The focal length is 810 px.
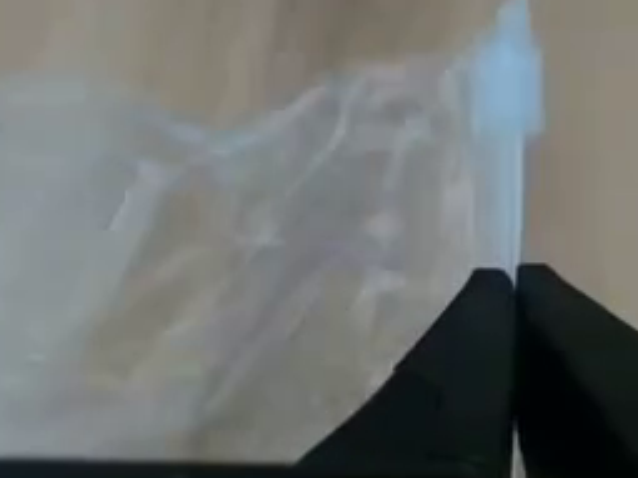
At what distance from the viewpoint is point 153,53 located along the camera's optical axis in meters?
0.168

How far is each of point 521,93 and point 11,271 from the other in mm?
105

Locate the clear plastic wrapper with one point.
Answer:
[106,251]

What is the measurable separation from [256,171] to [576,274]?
0.208 feet

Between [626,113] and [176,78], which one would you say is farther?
[176,78]

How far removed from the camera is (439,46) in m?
0.154

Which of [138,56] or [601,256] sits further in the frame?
[138,56]

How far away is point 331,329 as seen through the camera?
15.0 cm

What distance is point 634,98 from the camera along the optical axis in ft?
0.469

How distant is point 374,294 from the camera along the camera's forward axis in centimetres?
14.9

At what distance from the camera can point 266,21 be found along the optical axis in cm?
16.3

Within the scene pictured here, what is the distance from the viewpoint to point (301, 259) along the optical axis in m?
0.153

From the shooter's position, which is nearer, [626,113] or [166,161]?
[626,113]

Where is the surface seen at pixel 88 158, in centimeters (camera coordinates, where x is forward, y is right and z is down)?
(16.7, -4.6, -1.6)

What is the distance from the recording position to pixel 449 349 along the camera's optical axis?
7.8 cm

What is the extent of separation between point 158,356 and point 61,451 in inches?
0.96

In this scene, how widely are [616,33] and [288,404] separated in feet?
0.301

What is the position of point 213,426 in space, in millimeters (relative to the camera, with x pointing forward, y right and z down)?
(152, -18, 33)
